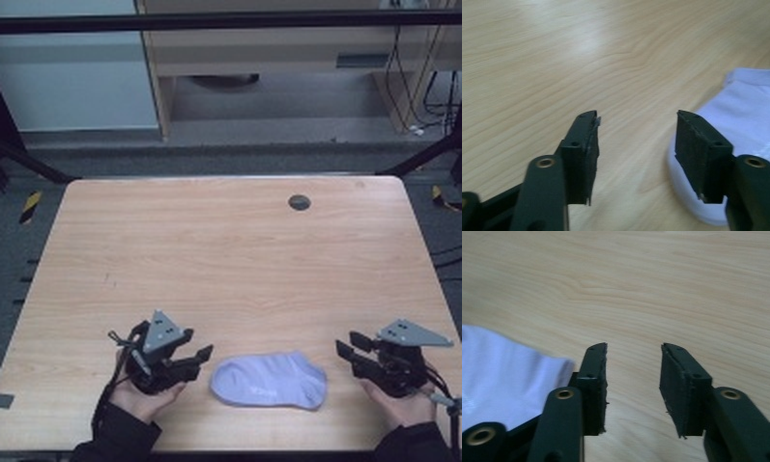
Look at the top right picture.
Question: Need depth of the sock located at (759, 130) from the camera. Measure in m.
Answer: 0.184

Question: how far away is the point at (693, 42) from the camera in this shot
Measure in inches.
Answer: 10.2

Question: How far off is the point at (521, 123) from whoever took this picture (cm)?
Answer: 18.1

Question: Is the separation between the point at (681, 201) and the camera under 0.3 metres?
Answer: Yes

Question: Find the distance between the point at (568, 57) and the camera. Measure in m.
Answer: 0.233

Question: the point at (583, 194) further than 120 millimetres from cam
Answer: No

